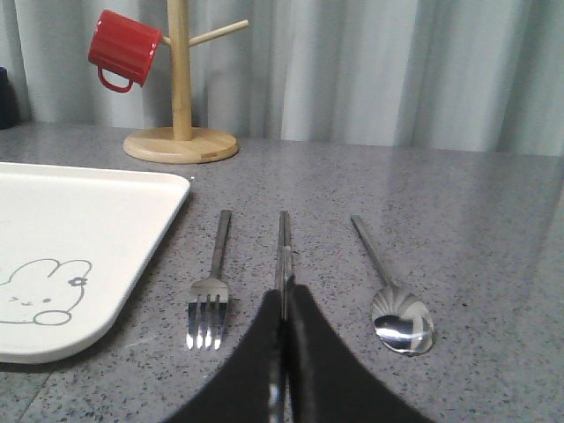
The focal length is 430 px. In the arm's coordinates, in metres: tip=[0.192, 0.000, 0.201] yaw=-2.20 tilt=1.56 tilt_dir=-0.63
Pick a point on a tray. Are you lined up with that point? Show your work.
Tray: at (83, 229)
Going straight down, the gripper lands: below the picture
Error right in the picture ≈ -0.163 m
Error up in the picture ≈ 0.224 m
Picture right, in the arm's axes = (cos(yaw), sin(yaw)) = (cos(-2.20), sin(-2.20)) = (-0.589, -0.808)
Picture up, in the arm's axes = (-sin(yaw), cos(yaw)) = (0.808, -0.589)
Move = error right × picture right + error up × picture up = -0.163 × (-0.589, -0.808) + 0.224 × (0.808, -0.589) = (0.277, 0.000) m
Target = tip + move = (0.192, 0.000) + (0.277, 0.000) = (0.469, 0.000) m
Distance to move = √(0.277² + 0.000²) = 0.277 m
Lined up (within 0.02 m)? 0.277 ≥ 0.02, so no
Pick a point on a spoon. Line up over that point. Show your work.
Spoon: at (404, 326)
Going straight down, the gripper lands: below the picture
Error right in the picture ≈ 0.071 m
Error up in the picture ≈ 0.117 m
Picture right, in the arm's axes = (cos(yaw), sin(yaw)) = (cos(-2.20), sin(-2.20)) = (-0.589, -0.808)
Picture up, in the arm's axes = (-sin(yaw), cos(yaw)) = (0.808, -0.589)
Move = error right × picture right + error up × picture up = 0.071 × (-0.589, -0.808) + 0.117 × (0.808, -0.589) = (0.053, -0.126) m
Target = tip + move = (0.192, 0.000) + (0.053, -0.126) = (0.245, -0.126) m
Distance to move = √(0.053² + (-0.126)²) = 0.137 m
Lined up before the move (within 0.02 m)? 0.137 ≥ 0.02, so no
